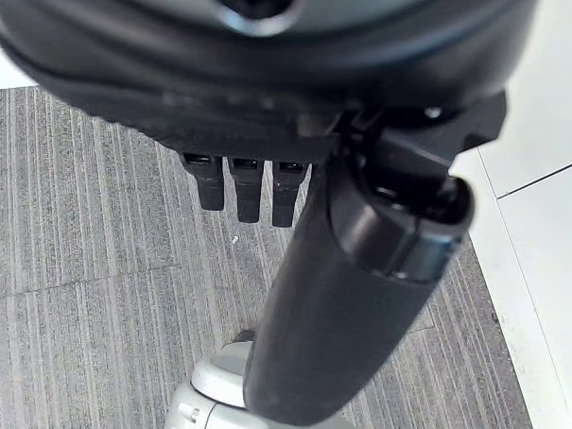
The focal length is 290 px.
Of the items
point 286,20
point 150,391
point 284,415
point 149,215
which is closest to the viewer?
point 286,20

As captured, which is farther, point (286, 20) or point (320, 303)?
point (320, 303)

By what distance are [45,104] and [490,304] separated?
41.70 inches

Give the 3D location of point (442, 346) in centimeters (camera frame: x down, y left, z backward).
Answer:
(27.9, -33.0, -58.3)

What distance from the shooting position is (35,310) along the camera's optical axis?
1.728 ft

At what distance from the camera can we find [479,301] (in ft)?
2.028

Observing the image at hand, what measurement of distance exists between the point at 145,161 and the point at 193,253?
22.5 centimetres

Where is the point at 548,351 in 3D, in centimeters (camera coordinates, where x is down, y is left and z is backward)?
(26.2, -50.2, -51.4)

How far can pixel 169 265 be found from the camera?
0.573 metres

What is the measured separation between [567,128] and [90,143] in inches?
33.97

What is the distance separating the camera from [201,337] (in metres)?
0.545

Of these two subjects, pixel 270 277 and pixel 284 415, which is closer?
pixel 284 415

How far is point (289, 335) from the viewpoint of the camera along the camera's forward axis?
0.234ft

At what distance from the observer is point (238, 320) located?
22.08 inches

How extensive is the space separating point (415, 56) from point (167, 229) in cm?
61.0

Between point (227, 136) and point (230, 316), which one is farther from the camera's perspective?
point (230, 316)

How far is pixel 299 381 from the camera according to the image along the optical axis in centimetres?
8.0

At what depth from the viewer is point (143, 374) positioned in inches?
20.37

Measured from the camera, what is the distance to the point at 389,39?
41 mm

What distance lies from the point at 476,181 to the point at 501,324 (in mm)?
321

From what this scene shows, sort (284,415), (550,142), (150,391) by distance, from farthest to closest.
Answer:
1. (150,391)
2. (550,142)
3. (284,415)

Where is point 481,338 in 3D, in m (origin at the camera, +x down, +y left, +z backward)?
(0.270, -0.425, -0.596)

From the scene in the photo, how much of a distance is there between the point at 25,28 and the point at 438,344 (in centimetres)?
71.6
